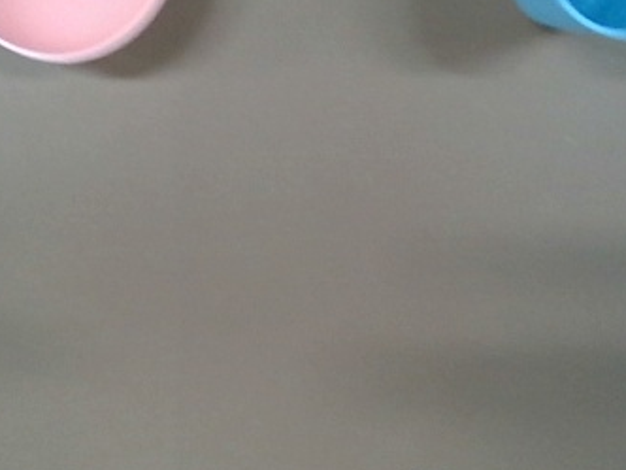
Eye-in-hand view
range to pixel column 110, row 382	0.481 metres
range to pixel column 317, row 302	0.471 metres
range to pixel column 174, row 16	0.438 metres
